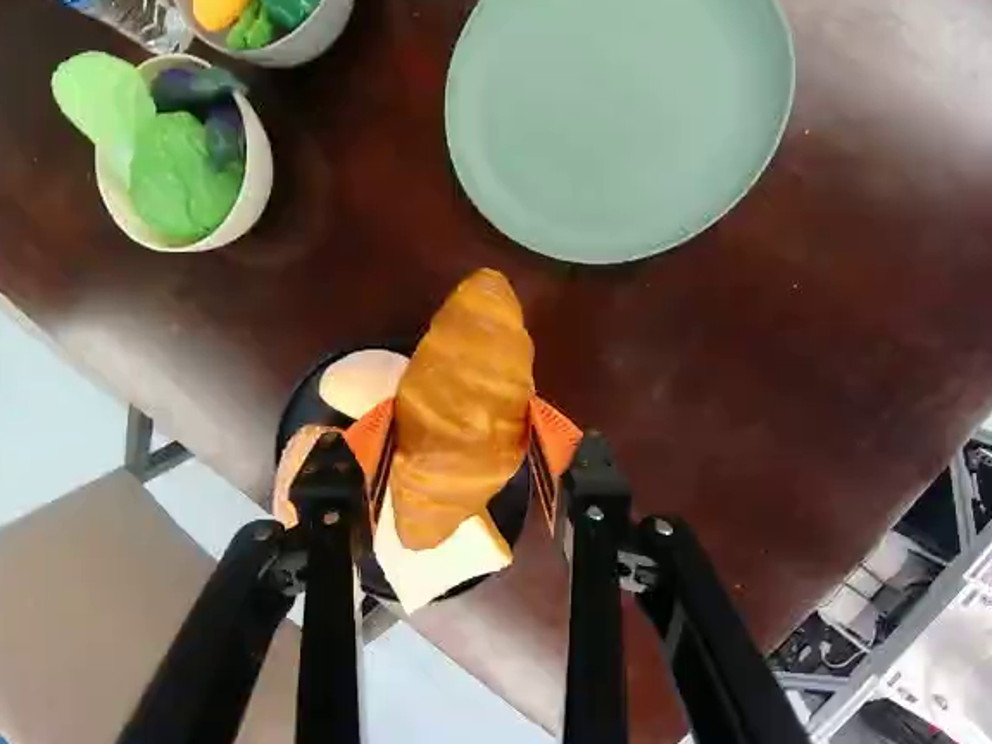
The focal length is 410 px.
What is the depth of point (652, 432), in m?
0.350
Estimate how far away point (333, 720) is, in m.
0.078
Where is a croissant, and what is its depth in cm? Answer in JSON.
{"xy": [466, 385], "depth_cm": 17.3}
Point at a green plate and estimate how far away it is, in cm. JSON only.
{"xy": [620, 94], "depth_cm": 32.3}
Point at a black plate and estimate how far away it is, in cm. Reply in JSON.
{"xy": [304, 408], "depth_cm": 40.9}
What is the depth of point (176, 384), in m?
0.454
